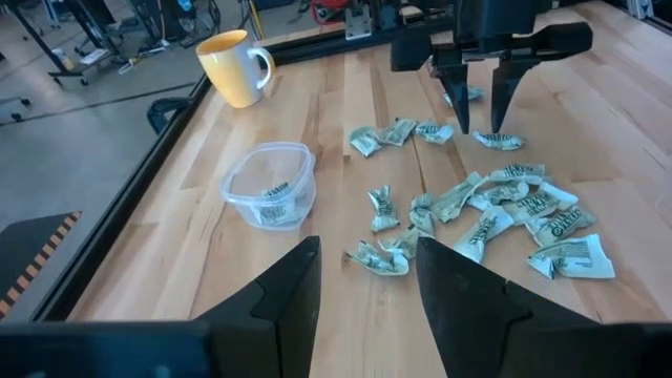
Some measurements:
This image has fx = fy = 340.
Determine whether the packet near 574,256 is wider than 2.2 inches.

no

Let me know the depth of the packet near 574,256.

About 10.0 inches from the camera.

